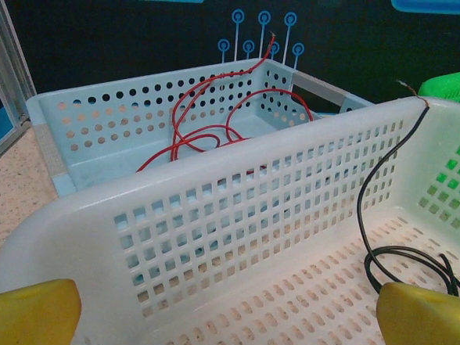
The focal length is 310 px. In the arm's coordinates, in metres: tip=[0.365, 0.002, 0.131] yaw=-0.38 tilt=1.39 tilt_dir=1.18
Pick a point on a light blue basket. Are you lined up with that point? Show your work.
Light blue basket: pixel (90, 125)
Where the gripper would land if lowered vertically: below the picture
Gap right in the picture ≈ -0.141 m
Gap up in the picture ≈ 0.235 m
Picture right, in the arm's axes = (cos(yaw), sin(yaw)) = (cos(-0.38), sin(-0.38)) = (0.929, -0.371)
Picture up, in the arm's axes = (-sin(yaw), cos(yaw)) = (0.371, 0.929)
Move = gap right × picture right + gap up × picture up = -0.141 × (0.929, -0.371) + 0.235 × (0.371, 0.929) = (-0.044, 0.271) m
Target = tip + move = (0.365, 0.002) + (-0.044, 0.271) = (0.321, 0.273) m
Length of the move = √((-0.044)² + 0.271²) = 0.275 m
Lined up (within 0.02 m)? 0.275 ≥ 0.02, so no
